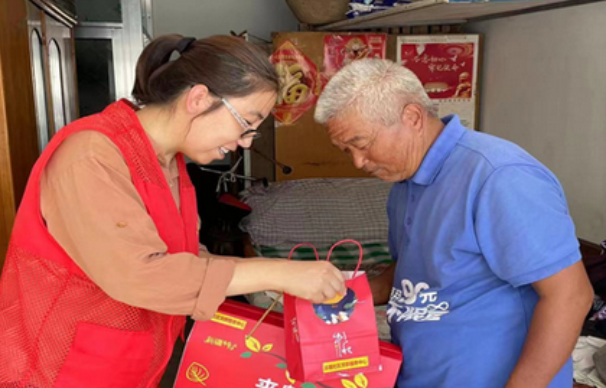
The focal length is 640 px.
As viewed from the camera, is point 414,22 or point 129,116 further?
point 414,22

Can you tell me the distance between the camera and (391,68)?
154cm

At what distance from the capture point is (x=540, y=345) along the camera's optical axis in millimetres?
1304

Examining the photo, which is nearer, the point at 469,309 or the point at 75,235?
the point at 75,235

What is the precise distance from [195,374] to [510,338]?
2.44ft

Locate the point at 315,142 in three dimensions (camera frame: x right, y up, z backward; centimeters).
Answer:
(10, 43, -538)

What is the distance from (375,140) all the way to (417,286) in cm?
36

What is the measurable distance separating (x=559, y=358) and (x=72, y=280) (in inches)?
39.5

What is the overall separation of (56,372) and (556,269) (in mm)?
1028

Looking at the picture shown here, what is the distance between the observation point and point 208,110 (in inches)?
52.8

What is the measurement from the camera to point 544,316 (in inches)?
51.3

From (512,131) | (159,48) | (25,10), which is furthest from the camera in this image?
(512,131)

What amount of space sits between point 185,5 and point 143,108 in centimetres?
549

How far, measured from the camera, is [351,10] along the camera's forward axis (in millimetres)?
4941

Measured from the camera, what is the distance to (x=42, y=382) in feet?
4.21

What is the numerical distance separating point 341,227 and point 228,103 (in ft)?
9.42

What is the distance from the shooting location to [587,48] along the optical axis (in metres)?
3.54

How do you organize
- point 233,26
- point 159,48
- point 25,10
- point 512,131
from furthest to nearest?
point 233,26 > point 512,131 > point 25,10 > point 159,48

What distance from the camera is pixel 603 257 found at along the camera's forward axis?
2.81 metres

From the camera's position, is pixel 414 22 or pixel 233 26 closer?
pixel 414 22

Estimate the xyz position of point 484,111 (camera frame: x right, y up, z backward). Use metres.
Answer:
(1.43, 0.65, -5.12)

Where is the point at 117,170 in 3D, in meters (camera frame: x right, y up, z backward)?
(-0.35, 0.04, -1.22)

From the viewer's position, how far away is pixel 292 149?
17.6ft
